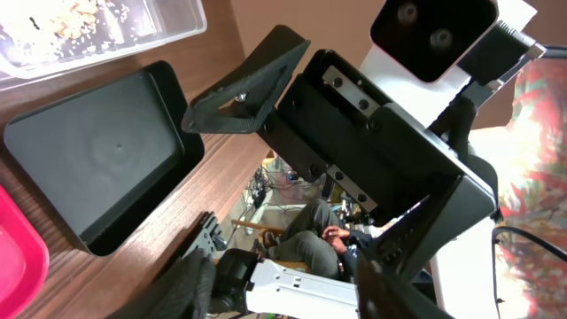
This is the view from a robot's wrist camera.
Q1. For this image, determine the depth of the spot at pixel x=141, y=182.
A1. ~446 millimetres.

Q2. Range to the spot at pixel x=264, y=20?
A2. ~728 millimetres.

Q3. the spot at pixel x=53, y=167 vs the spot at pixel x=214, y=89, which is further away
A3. The spot at pixel x=53, y=167.

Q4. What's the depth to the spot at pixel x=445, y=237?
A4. ~114 millimetres.

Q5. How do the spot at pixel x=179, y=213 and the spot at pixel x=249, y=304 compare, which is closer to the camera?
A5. The spot at pixel x=249, y=304.

